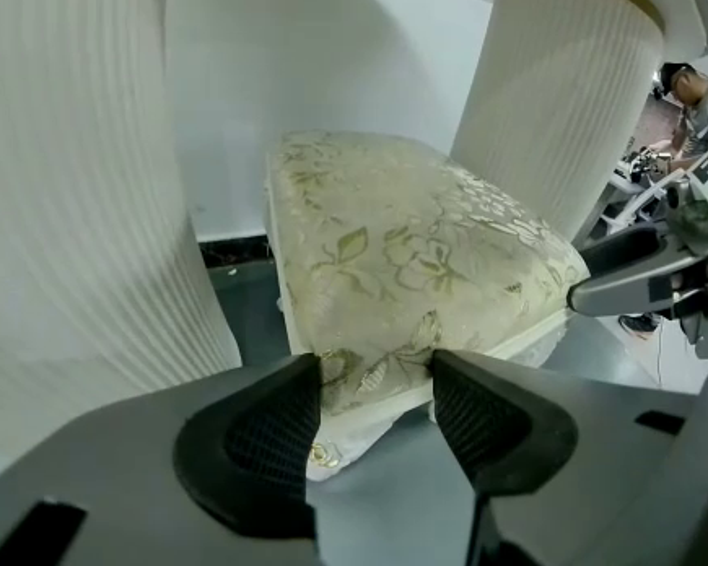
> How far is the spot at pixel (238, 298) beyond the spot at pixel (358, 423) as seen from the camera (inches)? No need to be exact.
20
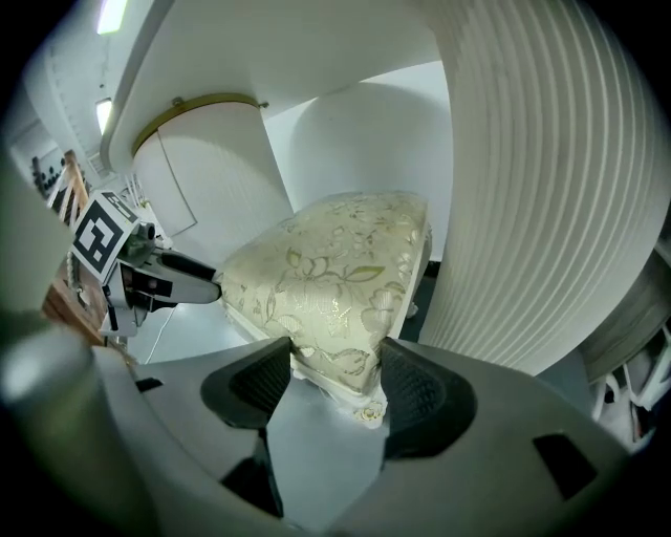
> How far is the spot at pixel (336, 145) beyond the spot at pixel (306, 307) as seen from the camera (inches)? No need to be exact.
15
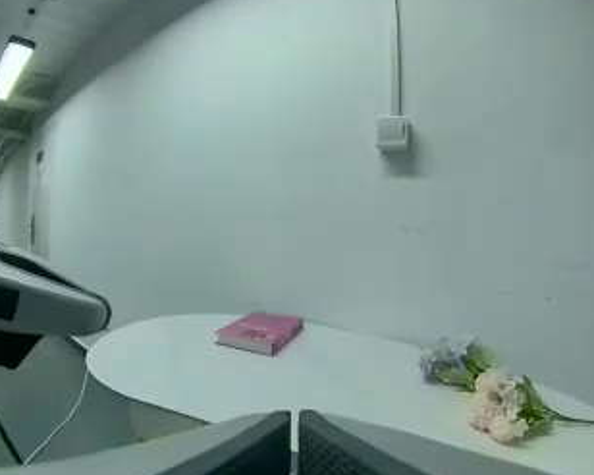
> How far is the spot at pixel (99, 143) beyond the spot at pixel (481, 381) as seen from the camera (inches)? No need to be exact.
54
